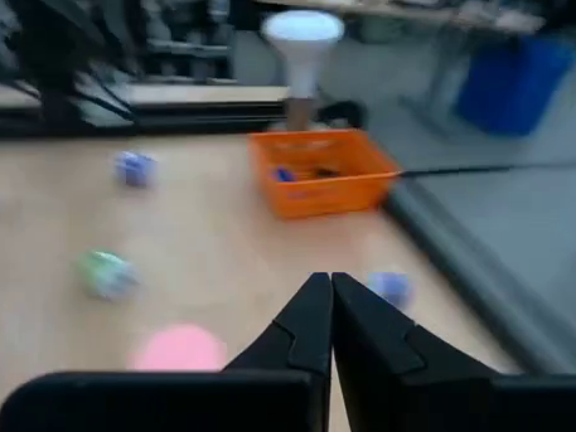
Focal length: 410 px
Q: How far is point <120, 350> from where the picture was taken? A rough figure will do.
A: 30cm
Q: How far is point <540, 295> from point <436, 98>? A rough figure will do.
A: 170cm
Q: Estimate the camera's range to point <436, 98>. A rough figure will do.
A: 290cm
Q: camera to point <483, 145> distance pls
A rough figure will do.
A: 276cm
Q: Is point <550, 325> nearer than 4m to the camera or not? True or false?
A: True
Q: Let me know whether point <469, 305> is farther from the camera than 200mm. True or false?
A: True
